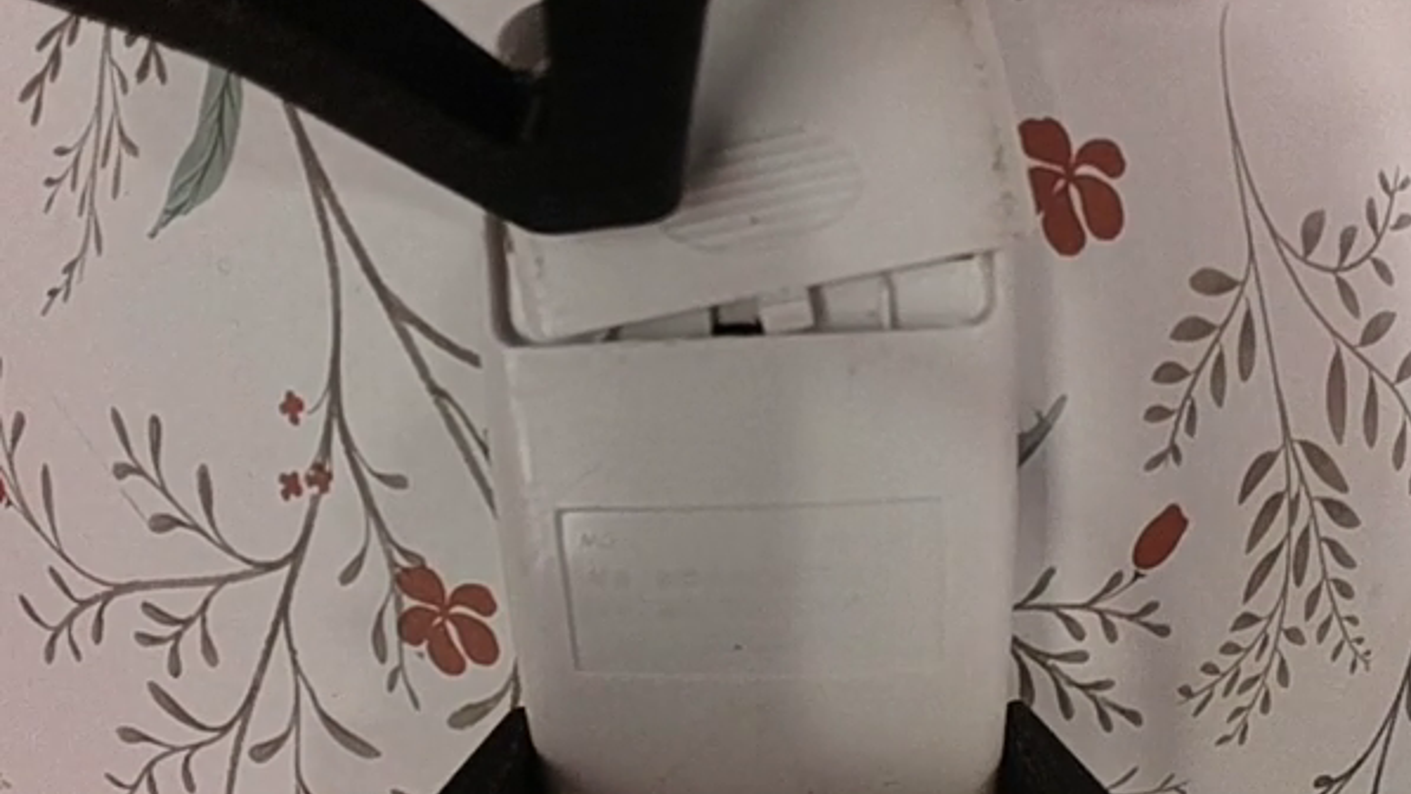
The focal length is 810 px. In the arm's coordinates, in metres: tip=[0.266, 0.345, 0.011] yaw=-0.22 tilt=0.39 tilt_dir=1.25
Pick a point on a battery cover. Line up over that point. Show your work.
Battery cover: pixel (781, 197)
Where the gripper would land: (769, 750)
Gap right in the picture ≈ 0.001 m
Gap up in the picture ≈ 0.066 m
Picture right, in the arm's axes = (cos(yaw), sin(yaw)) = (cos(-0.22), sin(-0.22)) = (0.976, -0.218)
Picture up, in the arm's axes = (-sin(yaw), cos(yaw)) = (0.218, 0.976)
Move = gap right × picture right + gap up × picture up = 0.001 × (0.976, -0.218) + 0.066 × (0.218, 0.976) = (0.015, 0.064) m
New position = tip + move = (0.266, 0.345) + (0.015, 0.064) = (0.281, 0.409) m
Distance to move = √(0.015² + 0.064²) = 0.066 m
Already lined up (within 0.02 m)? 0.066 ≥ 0.02, so no
